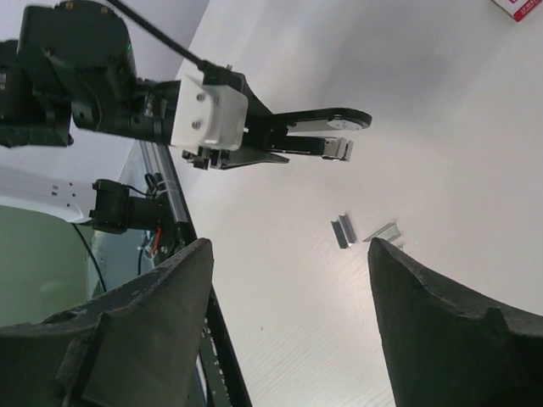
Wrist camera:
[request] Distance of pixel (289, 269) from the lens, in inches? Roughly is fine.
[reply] about 17 in
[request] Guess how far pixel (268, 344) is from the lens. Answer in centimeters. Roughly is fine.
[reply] about 44 cm
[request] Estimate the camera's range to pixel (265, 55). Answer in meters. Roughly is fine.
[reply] about 0.53 m
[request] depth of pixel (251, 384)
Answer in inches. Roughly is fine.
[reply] about 18 in
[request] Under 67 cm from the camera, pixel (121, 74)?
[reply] yes
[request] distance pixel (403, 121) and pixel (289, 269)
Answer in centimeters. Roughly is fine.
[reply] about 21 cm
